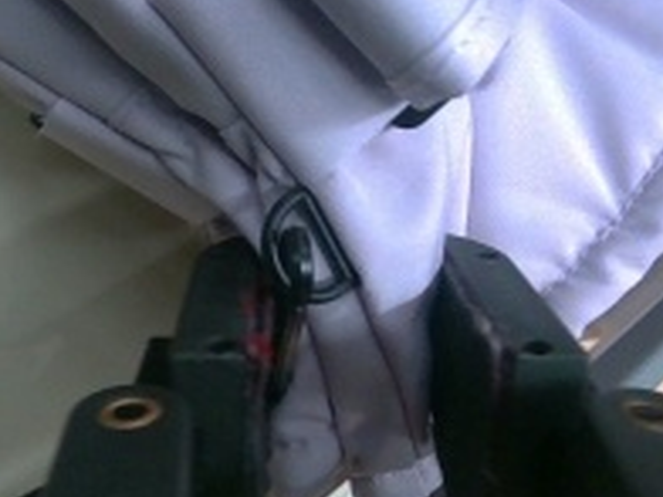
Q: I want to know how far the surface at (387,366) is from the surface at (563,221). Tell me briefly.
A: 3.6 cm or so.
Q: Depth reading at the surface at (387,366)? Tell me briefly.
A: Maybe 9.2 cm.
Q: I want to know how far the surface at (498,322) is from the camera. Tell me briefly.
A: Looks like 7.9 cm.
